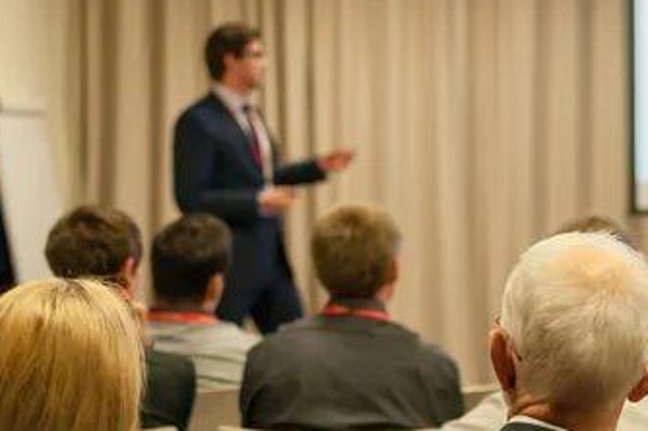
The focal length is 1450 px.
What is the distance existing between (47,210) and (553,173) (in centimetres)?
224

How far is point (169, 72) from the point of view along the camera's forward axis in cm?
676

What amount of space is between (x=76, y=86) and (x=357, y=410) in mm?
4201

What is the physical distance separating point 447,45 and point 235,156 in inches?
60.6

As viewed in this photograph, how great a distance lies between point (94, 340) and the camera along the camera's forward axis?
5.16 ft

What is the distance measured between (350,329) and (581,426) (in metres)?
1.60

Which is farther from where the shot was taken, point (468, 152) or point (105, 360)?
point (468, 152)

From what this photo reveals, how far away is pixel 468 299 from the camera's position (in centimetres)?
656

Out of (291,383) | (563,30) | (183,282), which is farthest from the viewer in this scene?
(563,30)

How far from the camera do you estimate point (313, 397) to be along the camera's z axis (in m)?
3.06

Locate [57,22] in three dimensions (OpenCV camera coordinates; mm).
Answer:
(-1245, -902, 6912)

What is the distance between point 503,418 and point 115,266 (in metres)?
1.26

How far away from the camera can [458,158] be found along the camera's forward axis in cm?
654

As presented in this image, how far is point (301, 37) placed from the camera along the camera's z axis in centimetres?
663

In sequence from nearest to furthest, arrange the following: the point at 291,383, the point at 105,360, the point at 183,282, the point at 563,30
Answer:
1. the point at 105,360
2. the point at 291,383
3. the point at 183,282
4. the point at 563,30

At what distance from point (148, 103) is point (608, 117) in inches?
83.8

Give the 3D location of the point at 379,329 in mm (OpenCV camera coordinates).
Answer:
(119, 245, 3125)

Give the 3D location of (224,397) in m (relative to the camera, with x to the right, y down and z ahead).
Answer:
(-0.23, 0.42, 3.34)

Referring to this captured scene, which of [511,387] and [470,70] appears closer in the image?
[511,387]

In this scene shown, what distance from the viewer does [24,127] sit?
6358mm

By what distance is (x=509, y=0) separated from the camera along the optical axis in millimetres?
6431

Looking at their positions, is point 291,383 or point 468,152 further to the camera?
point 468,152

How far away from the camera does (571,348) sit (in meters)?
1.52
